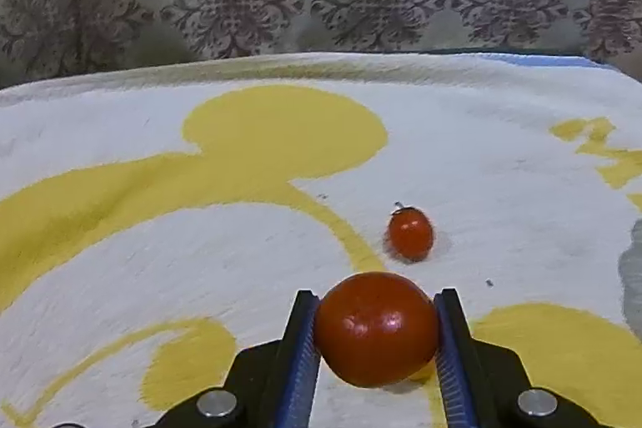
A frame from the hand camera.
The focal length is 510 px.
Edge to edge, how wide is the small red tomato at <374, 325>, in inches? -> Best guess: 1.0 in.
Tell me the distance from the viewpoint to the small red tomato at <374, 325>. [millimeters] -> About 104 mm from the camera.
